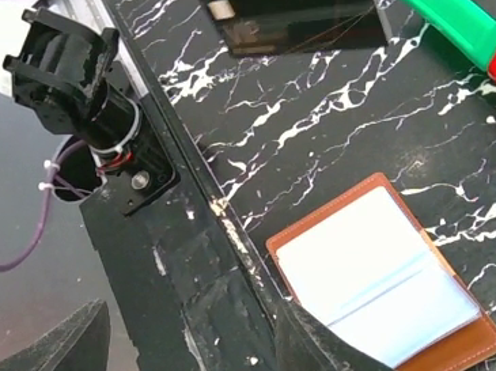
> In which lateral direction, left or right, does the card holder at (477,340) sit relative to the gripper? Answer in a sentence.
In the photo, the card holder at (477,340) is found to the right of the gripper.
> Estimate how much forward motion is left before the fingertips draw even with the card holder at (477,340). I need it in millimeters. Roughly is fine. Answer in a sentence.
The remaining forward travel before the fingers are even with the card holder at (477,340) is 76 mm.
